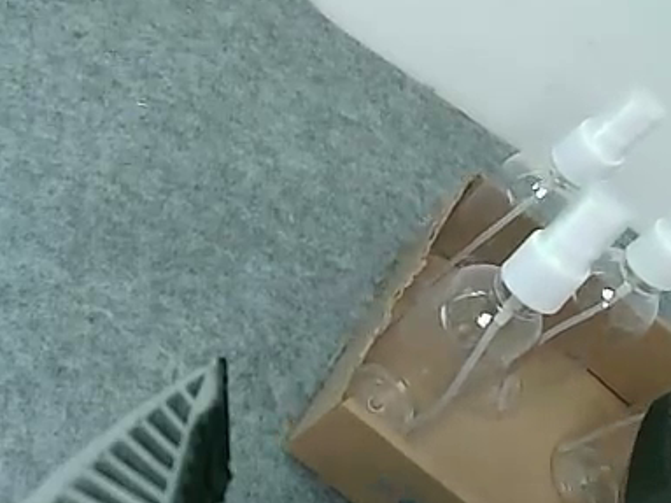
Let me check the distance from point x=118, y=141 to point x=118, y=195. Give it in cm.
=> 3.1
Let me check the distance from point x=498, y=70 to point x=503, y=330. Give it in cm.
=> 25.3
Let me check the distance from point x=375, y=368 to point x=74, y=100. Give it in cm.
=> 18.9
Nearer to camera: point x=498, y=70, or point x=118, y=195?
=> point x=118, y=195
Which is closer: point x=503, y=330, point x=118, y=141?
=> point x=503, y=330
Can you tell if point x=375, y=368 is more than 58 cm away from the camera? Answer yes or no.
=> No.
